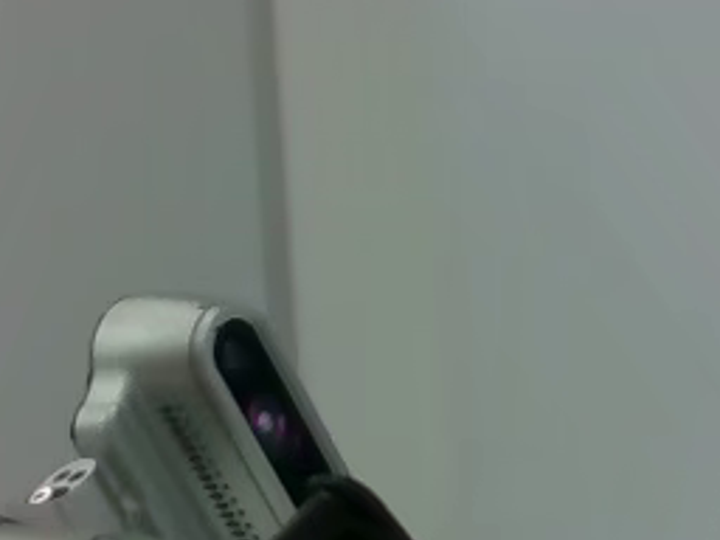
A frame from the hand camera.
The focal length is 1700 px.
**Question:** Which one's nearer, pixel (701, 57) or pixel (217, 158)?
**Answer:** Pixel (701, 57), I think.

**Question:** Can you tell me whether pixel (40, 133) or pixel (330, 35) is closer to the camera?
**Answer:** Pixel (330, 35) is closer to the camera.

**Question:** Looking at this photo, what's the depth of pixel (49, 68)?
**Answer:** 142 centimetres from the camera.

**Question:** distance camera pixel (392, 482)
**Answer:** 111 centimetres from the camera.

